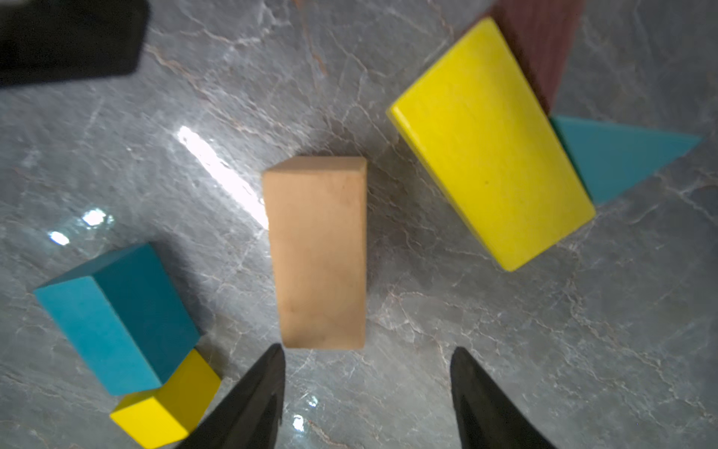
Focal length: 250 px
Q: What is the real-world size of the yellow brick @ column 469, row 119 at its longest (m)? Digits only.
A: 0.059
